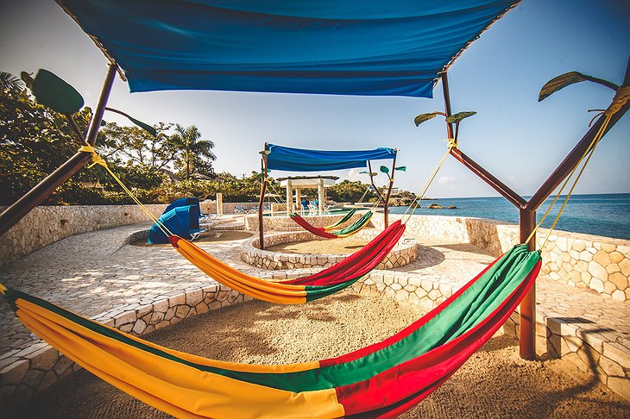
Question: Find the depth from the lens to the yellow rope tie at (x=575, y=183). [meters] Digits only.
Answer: 1.39

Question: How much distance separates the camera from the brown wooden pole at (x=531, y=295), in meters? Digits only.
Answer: 1.62

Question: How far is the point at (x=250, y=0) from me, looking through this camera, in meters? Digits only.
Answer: 1.30

